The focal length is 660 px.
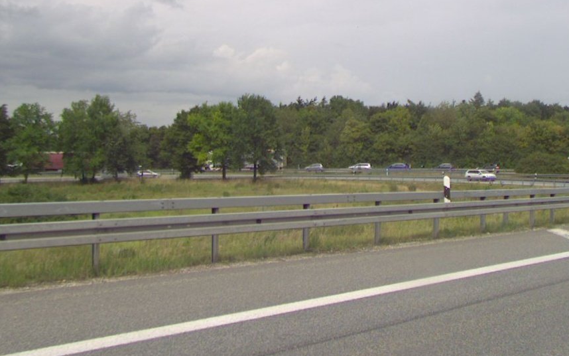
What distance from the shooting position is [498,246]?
12172 millimetres

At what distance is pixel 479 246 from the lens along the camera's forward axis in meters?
12.0

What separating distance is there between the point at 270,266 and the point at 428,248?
352 centimetres

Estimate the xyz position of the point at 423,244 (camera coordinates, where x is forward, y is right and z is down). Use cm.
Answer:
(1216, 258, 118)

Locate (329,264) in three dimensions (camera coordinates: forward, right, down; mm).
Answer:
(9723, 676, 1224)

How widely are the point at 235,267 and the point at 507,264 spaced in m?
4.08

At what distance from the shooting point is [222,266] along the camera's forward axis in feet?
32.4

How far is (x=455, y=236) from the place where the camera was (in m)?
14.2

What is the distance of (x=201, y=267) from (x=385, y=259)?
2.86 metres

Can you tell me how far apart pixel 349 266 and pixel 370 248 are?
243 centimetres

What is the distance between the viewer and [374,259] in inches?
407

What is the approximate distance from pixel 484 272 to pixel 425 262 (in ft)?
3.59

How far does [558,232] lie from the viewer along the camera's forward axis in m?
14.8

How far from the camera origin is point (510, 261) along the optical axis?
1016 cm

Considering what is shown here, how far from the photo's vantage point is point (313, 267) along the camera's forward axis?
9440mm

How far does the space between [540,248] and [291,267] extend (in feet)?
16.9

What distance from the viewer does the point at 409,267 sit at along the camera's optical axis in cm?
948

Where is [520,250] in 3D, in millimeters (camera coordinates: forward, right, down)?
(11482, 4144, 1211)
